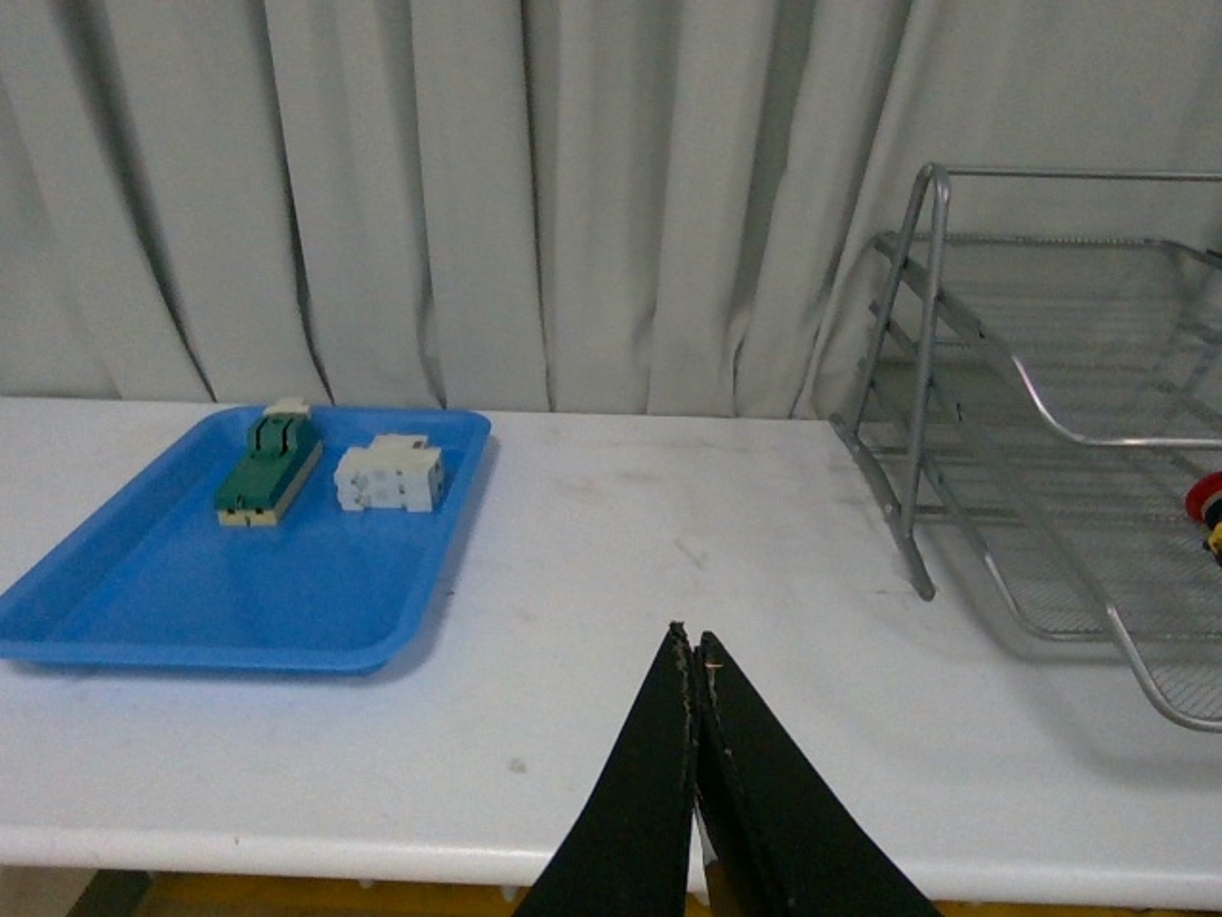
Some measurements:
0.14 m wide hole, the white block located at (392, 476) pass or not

yes

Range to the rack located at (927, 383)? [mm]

532 mm

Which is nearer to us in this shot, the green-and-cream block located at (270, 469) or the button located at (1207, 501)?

the button

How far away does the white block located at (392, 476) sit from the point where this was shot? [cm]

61.4 cm

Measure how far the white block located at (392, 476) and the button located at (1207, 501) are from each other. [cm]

55.3 cm

